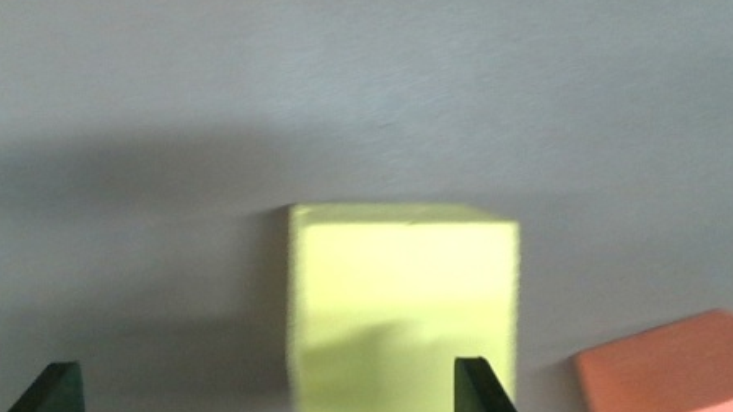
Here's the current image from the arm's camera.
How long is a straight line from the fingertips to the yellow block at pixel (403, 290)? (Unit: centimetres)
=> 4.4 centimetres.
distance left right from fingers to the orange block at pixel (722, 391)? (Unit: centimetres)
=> 13.8 centimetres to the right.
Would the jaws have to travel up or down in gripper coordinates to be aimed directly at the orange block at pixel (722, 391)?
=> Down.
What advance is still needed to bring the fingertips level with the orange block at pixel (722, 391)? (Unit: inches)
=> 1.0 inches.
